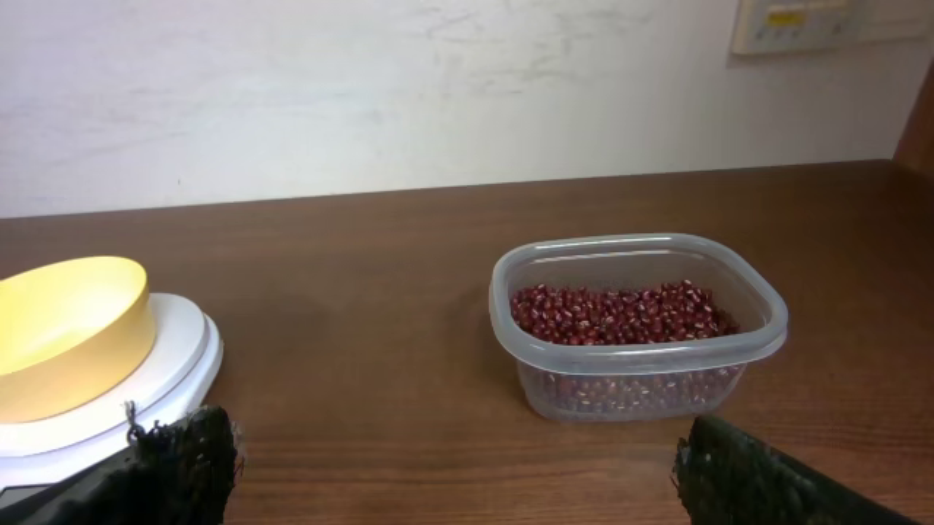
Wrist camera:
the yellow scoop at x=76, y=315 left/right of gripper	left
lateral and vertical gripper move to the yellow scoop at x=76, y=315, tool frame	left 27.5 centimeters and down 10.2 centimeters
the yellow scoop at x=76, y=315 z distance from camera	33.2 centimeters
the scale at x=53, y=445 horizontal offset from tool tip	left 23.0 centimeters
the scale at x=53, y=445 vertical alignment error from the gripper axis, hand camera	down 13.1 centimeters
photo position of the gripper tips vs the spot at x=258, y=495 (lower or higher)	higher
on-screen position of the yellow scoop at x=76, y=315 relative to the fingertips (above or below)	above
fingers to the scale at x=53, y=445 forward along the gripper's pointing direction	12.3 centimeters
